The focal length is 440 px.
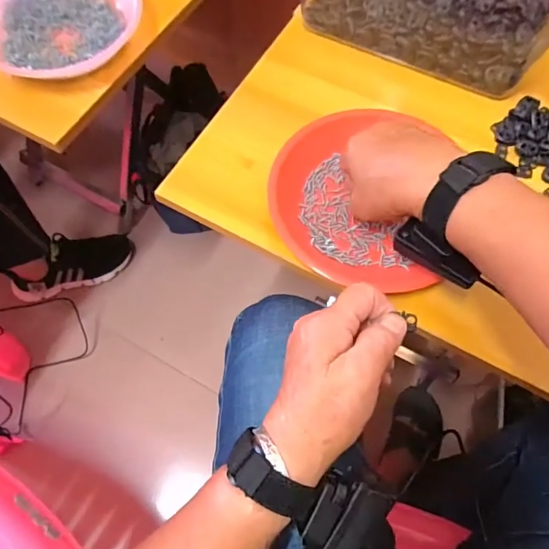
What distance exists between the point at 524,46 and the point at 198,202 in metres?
0.387

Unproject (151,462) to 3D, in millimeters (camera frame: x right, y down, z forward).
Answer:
(-227, 344, 783)

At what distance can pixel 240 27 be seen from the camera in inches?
45.35

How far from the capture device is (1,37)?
19.57 inches

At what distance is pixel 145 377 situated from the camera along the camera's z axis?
854 mm

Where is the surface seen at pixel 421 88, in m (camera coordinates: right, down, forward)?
(0.162, -0.205, 0.507)

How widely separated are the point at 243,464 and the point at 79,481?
639 mm

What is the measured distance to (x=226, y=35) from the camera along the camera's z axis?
114.3cm

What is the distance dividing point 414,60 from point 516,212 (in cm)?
28.9

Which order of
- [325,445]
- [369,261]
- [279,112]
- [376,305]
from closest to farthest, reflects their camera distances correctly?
1. [325,445]
2. [376,305]
3. [369,261]
4. [279,112]

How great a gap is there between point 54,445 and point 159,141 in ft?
2.021

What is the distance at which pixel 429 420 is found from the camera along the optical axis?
2.686 feet

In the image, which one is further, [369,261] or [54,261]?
[54,261]

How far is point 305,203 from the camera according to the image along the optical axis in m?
0.436

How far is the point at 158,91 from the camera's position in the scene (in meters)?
0.850

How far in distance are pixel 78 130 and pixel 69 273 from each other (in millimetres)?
480

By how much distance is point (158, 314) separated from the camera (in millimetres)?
905

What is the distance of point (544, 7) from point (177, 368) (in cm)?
77.3

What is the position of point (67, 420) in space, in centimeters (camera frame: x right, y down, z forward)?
(-38.5, 27.2, 79.4)

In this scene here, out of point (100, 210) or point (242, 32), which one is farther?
point (242, 32)

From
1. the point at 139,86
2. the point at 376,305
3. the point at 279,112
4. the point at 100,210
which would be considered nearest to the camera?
the point at 376,305

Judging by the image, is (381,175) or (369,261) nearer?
(381,175)

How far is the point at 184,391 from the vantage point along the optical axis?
0.848 meters
